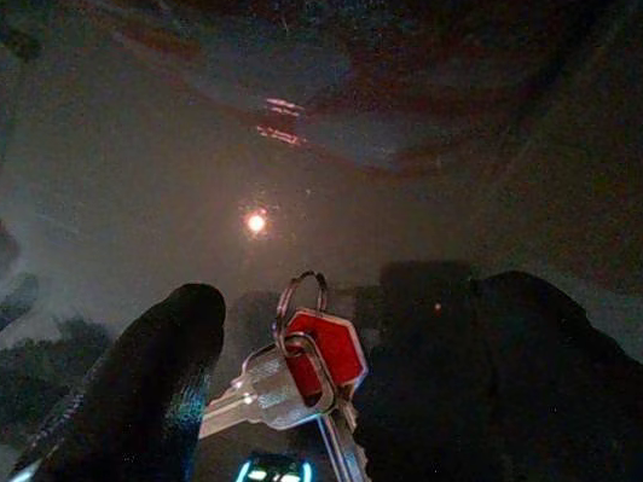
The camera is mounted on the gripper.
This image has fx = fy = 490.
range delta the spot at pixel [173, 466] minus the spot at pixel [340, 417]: -5.4 centimeters.
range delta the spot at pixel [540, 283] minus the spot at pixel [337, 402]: -3.5 centimeters.
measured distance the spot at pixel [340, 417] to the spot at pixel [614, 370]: 7.2 centimeters.
